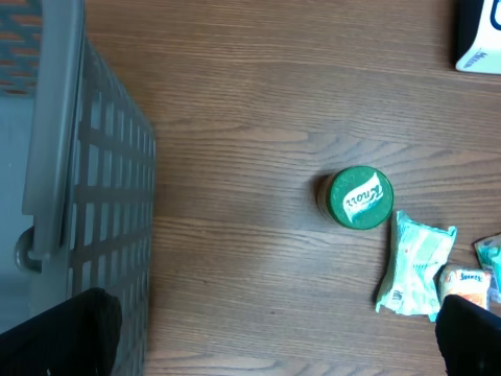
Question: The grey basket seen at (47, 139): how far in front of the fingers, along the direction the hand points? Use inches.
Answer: about 2.8 in

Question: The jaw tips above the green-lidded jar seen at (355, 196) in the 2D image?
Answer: no

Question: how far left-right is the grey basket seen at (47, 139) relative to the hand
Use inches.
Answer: left 3.9 in

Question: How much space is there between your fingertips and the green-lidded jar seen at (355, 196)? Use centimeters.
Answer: about 25.5 cm

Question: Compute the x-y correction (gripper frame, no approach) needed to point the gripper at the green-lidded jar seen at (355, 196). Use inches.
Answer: right 3.1 in, then down 3.3 in

